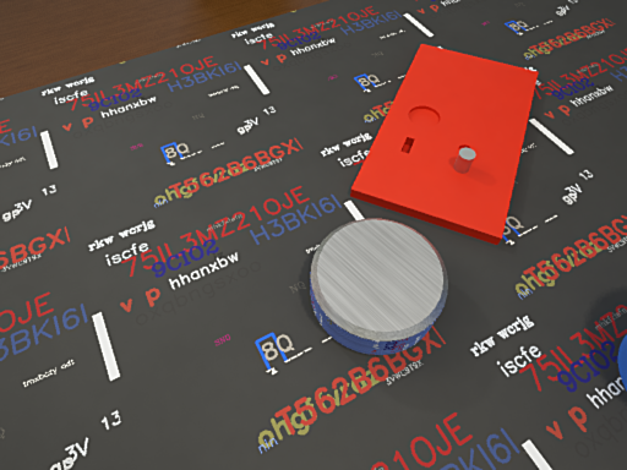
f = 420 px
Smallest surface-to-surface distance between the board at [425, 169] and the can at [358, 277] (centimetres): 3.1 centimeters
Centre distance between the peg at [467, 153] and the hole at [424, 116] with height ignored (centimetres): 6.3 centimeters
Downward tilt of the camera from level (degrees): 57 deg
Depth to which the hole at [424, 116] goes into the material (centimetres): 0.3 centimeters
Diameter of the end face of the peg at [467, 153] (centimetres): 1.2 centimeters
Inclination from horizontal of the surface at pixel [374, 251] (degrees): 0 deg
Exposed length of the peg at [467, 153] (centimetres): 1.6 centimeters
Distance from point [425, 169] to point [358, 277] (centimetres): 12.8 centimeters
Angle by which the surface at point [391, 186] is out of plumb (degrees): 90 deg
